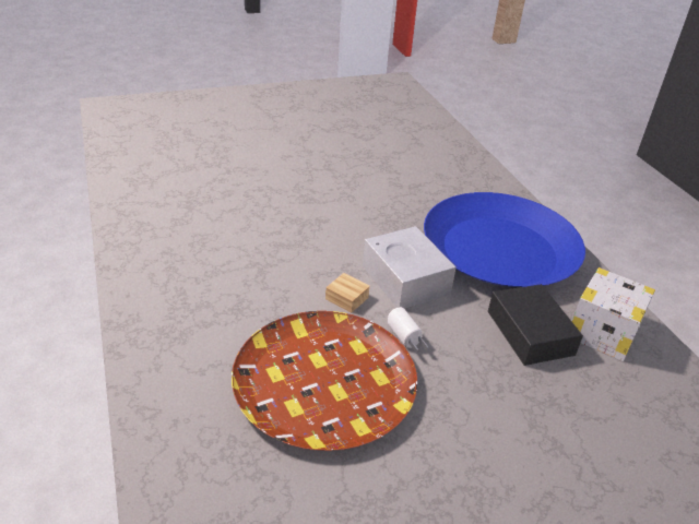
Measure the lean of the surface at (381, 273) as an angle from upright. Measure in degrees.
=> 0°
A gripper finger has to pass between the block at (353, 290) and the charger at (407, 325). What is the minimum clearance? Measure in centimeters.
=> 4.7cm
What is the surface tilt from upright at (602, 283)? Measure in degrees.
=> 90°
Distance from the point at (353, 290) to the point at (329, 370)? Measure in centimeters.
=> 12.1cm
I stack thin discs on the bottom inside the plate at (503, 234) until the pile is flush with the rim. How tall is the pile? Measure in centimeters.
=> 2.5cm
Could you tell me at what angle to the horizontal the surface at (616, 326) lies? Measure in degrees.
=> 90°
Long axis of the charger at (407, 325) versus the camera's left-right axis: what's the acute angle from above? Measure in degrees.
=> 64°
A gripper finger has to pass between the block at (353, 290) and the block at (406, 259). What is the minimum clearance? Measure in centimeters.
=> 2.3cm
